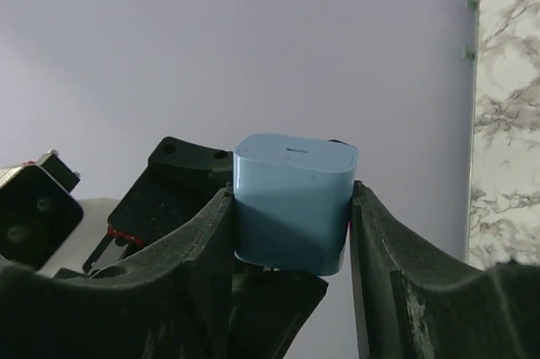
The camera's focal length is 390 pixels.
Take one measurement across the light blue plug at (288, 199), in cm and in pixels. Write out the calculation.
Real size ≈ 4.9 cm
Endpoints: (279, 269), (298, 137)
Apparent size = √((298 - 279)² + (269 - 137)²) = 133 px
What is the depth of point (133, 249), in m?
0.199
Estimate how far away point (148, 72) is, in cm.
62.2
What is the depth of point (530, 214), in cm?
51.3
